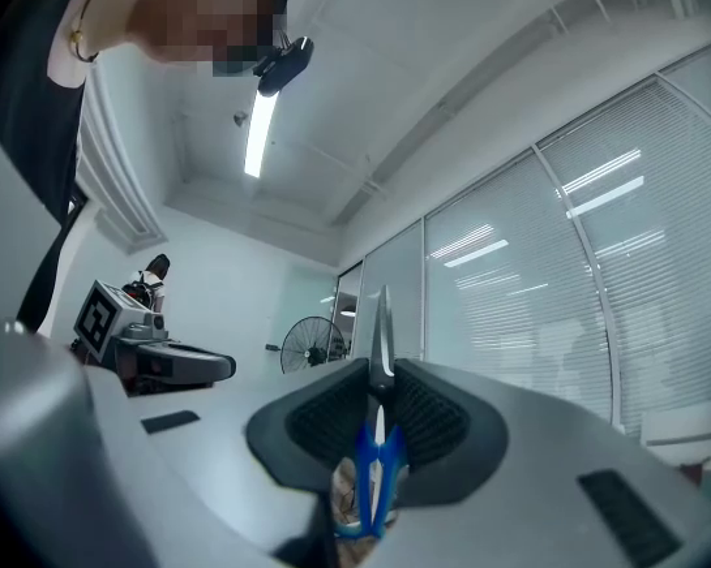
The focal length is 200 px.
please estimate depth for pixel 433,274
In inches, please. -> 54.1 inches
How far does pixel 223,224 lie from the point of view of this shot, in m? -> 2.665 meters
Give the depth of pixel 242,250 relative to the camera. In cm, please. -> 271.9 centimeters
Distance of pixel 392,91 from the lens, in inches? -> 53.8 inches
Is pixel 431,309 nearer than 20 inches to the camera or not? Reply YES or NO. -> NO
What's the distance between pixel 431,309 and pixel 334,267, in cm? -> 224.4 centimeters
